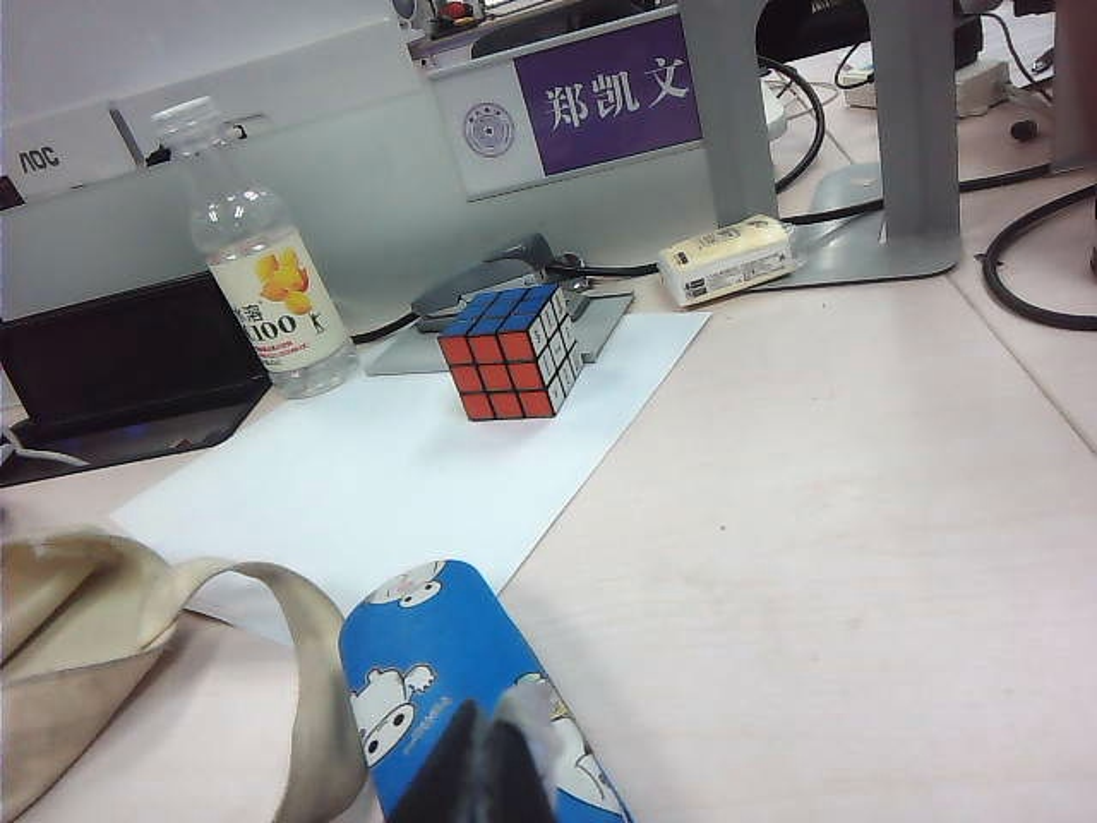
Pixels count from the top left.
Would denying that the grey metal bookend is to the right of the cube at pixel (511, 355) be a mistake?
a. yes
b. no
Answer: a
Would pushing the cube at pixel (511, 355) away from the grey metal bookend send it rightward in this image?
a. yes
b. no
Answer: b
